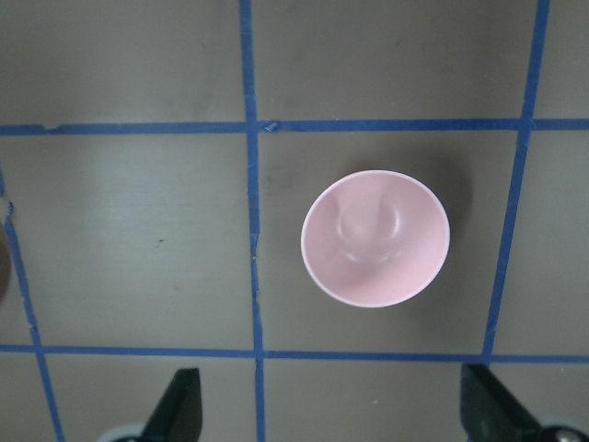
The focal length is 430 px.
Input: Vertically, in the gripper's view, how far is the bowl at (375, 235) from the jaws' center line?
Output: up: 0.8 inches
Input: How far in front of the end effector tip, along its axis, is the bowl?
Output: 9.4 inches
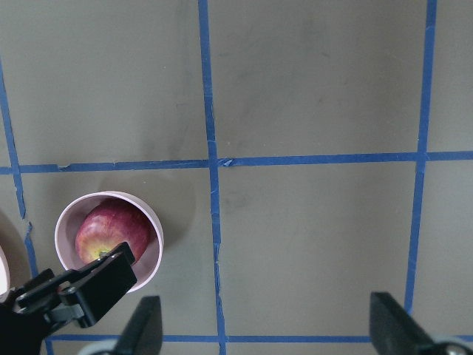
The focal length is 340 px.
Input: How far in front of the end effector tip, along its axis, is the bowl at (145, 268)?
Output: 8.9 inches
